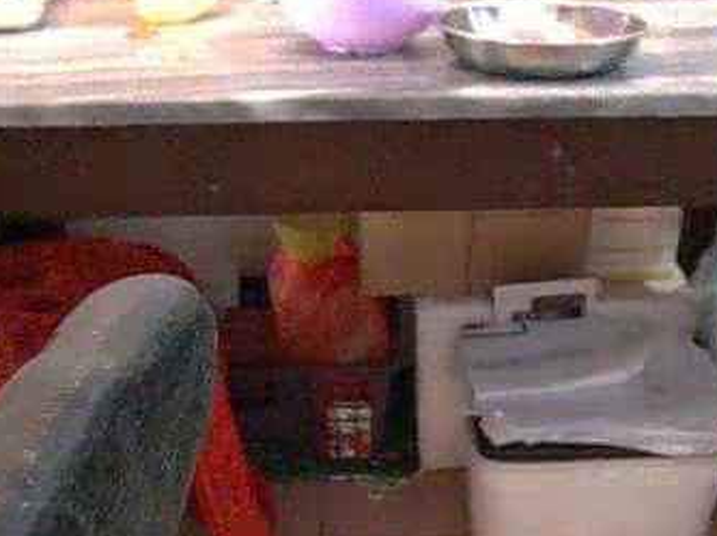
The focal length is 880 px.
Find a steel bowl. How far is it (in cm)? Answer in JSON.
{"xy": [597, 48], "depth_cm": 55.9}
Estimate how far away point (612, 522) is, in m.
1.076
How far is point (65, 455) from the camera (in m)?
0.065
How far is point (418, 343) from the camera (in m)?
1.172
